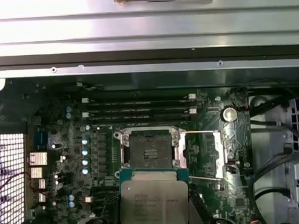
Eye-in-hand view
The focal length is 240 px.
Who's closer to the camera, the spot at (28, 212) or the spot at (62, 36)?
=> spot at (28, 212)
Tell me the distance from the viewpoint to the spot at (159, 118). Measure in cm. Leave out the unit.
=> 34.3
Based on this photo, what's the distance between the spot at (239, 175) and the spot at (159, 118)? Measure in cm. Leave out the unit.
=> 13.8
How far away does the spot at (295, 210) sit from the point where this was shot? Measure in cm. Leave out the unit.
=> 35.0
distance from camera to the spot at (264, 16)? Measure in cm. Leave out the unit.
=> 37.7
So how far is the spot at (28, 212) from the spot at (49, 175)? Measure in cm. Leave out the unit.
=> 5.3
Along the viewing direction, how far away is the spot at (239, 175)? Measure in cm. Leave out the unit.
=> 34.2
